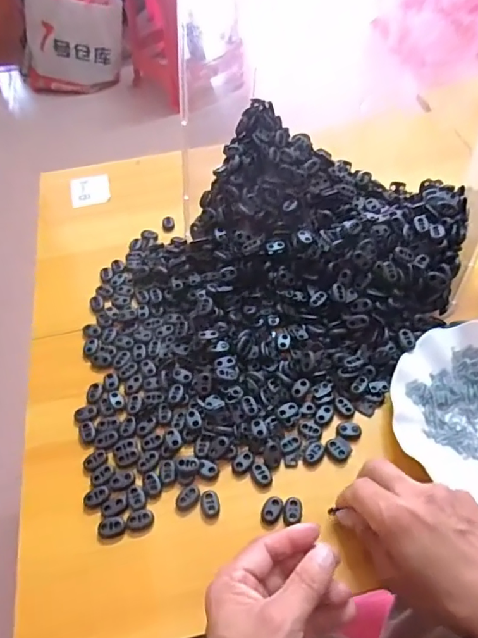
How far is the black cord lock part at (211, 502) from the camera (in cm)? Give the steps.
Endpoints: (210, 489), (210, 519)
Physical size ≈ 2.4 cm
Size in the image = 519 - 489 = 30 px
Focal length ≈ 490 px
Depth = focal length · physical size / size in the image = 490 · 2.4 / 30 = 39.2 cm
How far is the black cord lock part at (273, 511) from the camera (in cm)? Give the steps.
Endpoints: (271, 496), (271, 526)
Physical size ≈ 2.4 cm
Size in the image = 526 - 496 = 30 px
Depth = focal length · physical size / size in the image = 490 · 2.4 / 30 = 39.2 cm
